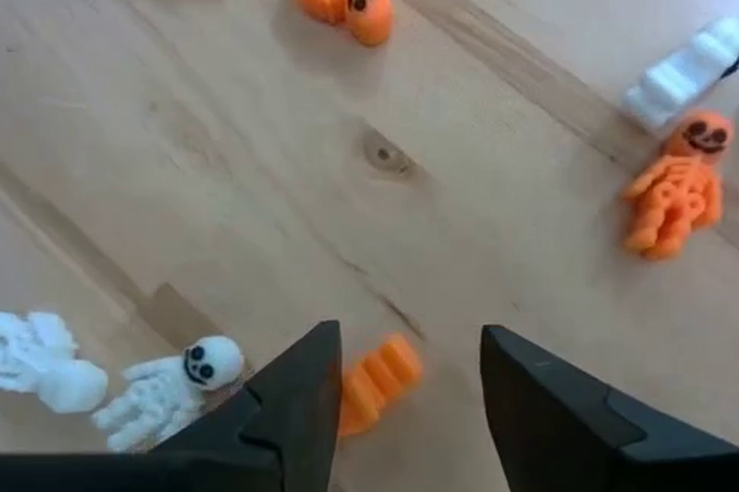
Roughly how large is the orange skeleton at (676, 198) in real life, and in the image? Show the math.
True span ≈ 3.4 cm
Edge pixels: (635, 253), (732, 126)
Span in the image = sqrt((732 - 635)^2 + (253 - 126)^2) = 160 px
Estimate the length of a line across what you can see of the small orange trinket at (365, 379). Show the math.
True span ≈ 1.2 cm
Edge pixels: (352, 365), (389, 404)
Span in the image = sqrt((389 - 352)^2 + (404 - 365)^2) = 54 px
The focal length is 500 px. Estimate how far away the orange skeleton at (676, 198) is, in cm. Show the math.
Depth = focal length * true span / span in the image = 500 * 3.4 / 160 = 10.6 cm
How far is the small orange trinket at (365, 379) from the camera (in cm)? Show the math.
Depth = focal length * true span / span in the image = 500 * 1.2 / 54 = 11.1 cm
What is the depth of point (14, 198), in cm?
13.4
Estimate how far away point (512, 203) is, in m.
0.122
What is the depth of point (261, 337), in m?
0.122
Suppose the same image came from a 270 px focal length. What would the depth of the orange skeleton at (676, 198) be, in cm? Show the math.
Depth = focal length * true span / span in the image = 270 * 3.4 / 160 = 5.7 cm
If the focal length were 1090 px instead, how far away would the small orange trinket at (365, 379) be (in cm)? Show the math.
Depth = focal length * true span / span in the image = 1090 * 1.2 / 54 = 24.2 cm
